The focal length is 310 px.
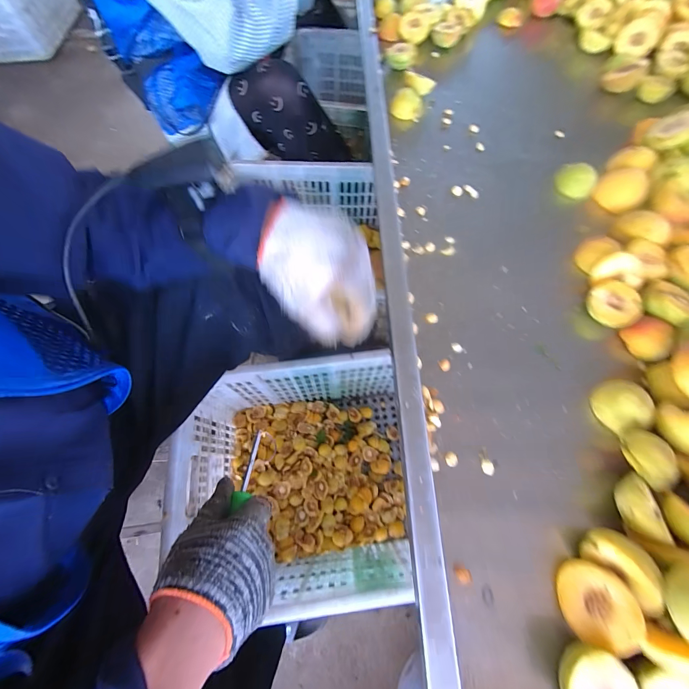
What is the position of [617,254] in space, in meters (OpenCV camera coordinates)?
(0.366, -0.121, 0.418)

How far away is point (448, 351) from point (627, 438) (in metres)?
0.214

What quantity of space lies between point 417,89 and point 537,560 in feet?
2.543

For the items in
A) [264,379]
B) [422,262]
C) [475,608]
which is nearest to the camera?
[475,608]

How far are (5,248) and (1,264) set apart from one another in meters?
0.016

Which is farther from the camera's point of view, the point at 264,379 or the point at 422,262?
the point at 264,379

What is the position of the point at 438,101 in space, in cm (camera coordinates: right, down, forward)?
(18.3, -47.3, 60.8)

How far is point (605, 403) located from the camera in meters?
0.375

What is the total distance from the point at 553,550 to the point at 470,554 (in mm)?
91

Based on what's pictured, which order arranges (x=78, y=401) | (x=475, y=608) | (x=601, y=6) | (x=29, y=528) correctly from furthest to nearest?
(x=601, y=6)
(x=475, y=608)
(x=78, y=401)
(x=29, y=528)

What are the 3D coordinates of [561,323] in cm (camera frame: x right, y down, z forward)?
(30.6, -2.9, 44.0)

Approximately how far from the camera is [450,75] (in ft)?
2.137

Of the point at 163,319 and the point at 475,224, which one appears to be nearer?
the point at 163,319

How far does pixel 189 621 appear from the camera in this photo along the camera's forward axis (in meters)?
0.228

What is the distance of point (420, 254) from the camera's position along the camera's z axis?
479 millimetres

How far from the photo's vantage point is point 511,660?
0.295m

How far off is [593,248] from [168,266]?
1.798 feet

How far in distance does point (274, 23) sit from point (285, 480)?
3.161ft

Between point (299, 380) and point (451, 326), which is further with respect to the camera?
point (299, 380)

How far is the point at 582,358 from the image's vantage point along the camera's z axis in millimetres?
418

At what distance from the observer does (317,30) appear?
94.0cm

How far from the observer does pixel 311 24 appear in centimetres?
93.2

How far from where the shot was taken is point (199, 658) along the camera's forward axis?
0.226 m
